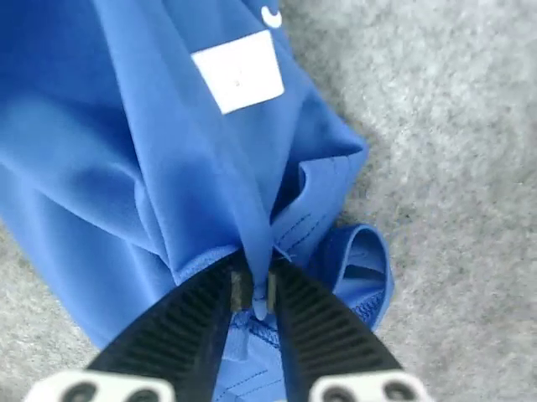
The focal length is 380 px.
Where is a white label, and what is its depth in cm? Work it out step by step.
Position in the image: (238, 70)
Opposite edges: (207, 84), (277, 62)
Apparent span = √((277 - 207)² + (84 - 62)²) = 73 px
Actual span ≈ 2.3 cm
Distance = focal length · actual span / apparent span = 380 · 2.3 / 73 = 12.0 cm
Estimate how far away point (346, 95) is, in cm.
12.7
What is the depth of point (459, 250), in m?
0.155
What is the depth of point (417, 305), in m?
0.169
